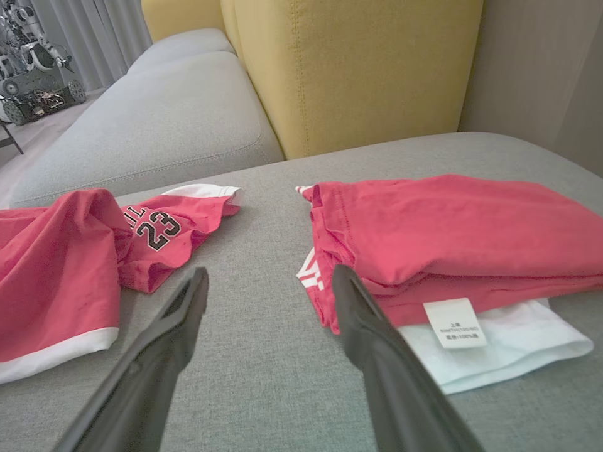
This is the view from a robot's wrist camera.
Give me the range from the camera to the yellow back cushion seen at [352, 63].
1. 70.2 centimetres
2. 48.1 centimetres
2.
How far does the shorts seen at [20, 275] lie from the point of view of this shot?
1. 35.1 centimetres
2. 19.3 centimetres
2.
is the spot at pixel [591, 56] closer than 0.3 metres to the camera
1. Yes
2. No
2.
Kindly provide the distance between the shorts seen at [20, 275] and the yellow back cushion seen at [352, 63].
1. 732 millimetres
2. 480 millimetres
2.
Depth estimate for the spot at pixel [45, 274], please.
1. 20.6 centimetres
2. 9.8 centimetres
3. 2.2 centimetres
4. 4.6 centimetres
1.
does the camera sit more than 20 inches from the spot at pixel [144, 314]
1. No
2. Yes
1.
